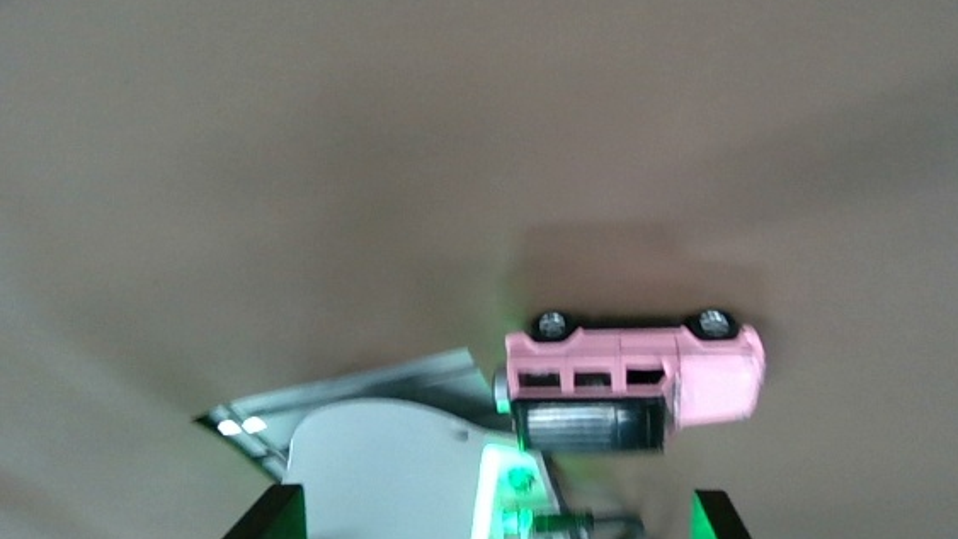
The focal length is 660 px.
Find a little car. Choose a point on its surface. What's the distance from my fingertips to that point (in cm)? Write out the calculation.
Where the fingertips would meet: pixel (505, 502), depth ≈ 16.4 cm
Little car: pixel (584, 383), depth ≈ 31.4 cm
Ahead = object depth - fingertip depth = 31.4 - 16.4 = 15.0 cm
Right of the fingertips ≈ 2.8 cm
Down from the fingertips ≈ -0.2 cm
Distance = √(ahead² + right² + down²) = √(15.0² + 2.8² + (-0.2)²) = 15.3 cm
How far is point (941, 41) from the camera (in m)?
0.237
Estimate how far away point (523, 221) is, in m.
0.307
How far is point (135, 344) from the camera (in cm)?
38.5
